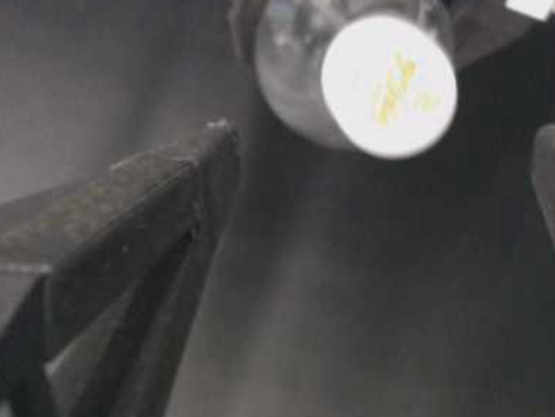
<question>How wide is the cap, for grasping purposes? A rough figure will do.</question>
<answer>4cm</answer>
